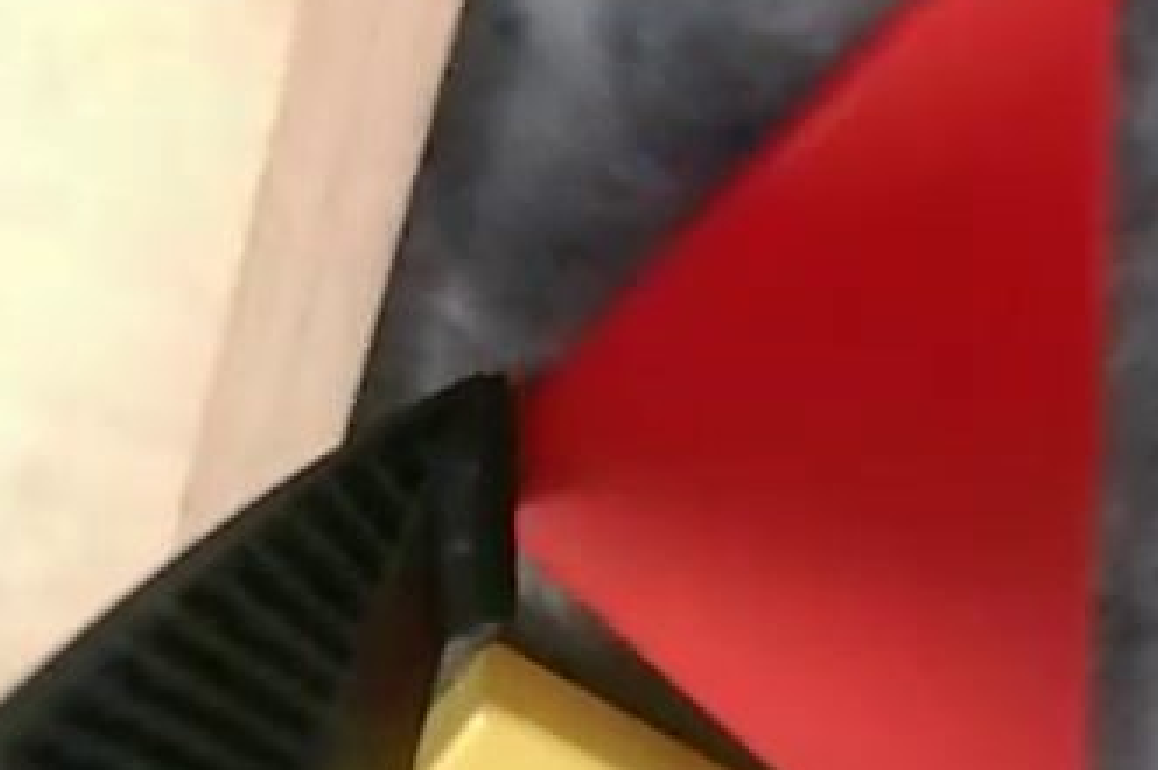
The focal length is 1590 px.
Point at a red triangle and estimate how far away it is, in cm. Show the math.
Position in the image: (816, 453)
Opposite edges: (534, 391), (1104, 413)
Size in pixels = sqrt((1104 - 534)^2 + (413 - 391)^2) = 570 px
Real size: about 4.2 cm
Distance = focal length * real size / size in pixels = 1590 * 4.2 / 570 = 11.7 cm
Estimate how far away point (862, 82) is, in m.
0.109
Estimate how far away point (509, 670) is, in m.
0.134
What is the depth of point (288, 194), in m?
0.111
